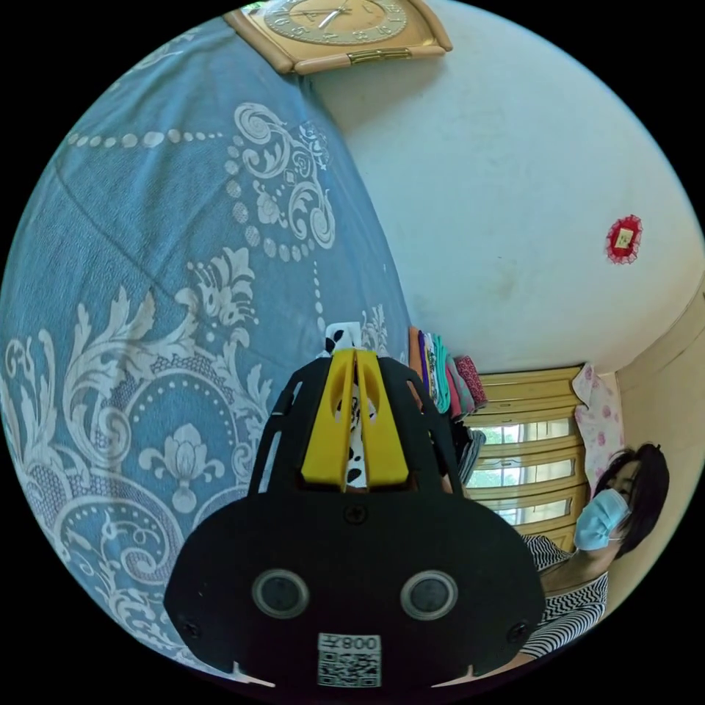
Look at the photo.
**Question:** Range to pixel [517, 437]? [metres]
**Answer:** It's about 1.894 m away.

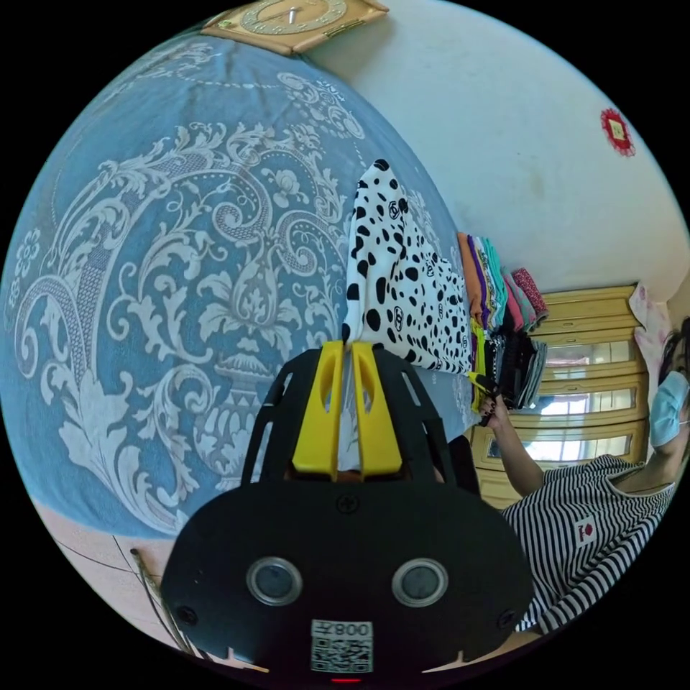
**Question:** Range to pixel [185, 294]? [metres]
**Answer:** It's about 0.152 m away.

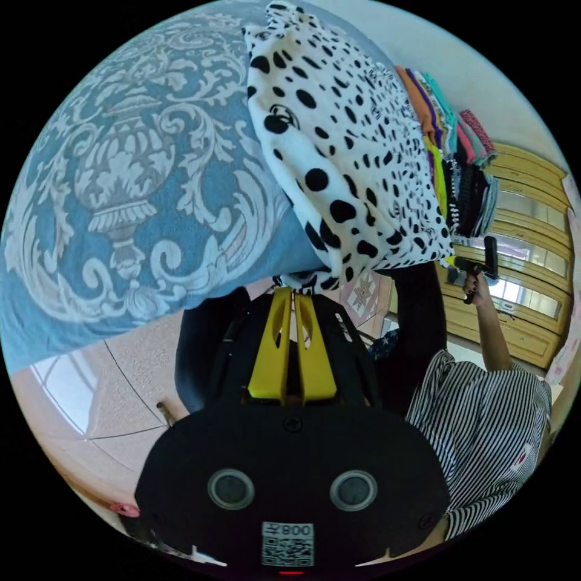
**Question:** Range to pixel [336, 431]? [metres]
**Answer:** It's about 0.044 m away.

